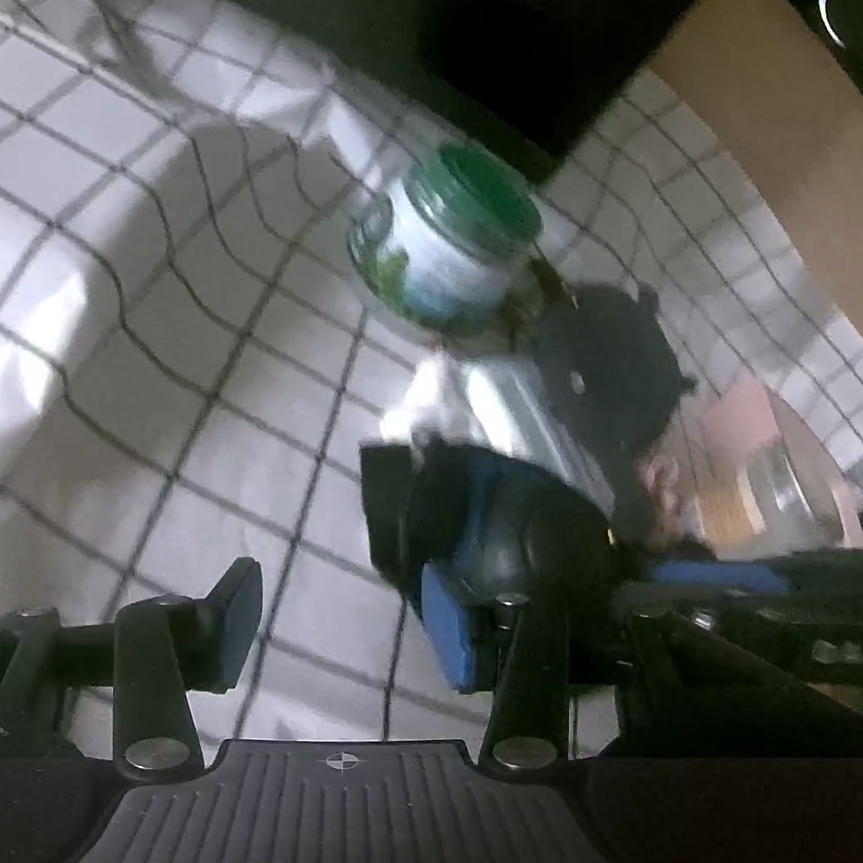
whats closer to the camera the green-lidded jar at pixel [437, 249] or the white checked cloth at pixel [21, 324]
white checked cloth
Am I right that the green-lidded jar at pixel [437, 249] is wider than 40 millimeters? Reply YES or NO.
YES
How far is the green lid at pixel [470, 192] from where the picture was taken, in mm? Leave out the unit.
272
